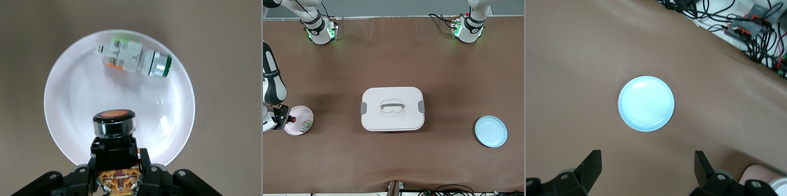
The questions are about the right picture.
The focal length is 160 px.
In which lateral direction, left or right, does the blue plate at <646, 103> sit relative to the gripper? The answer is left.
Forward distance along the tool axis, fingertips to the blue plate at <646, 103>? Approx. 0.376 meters.
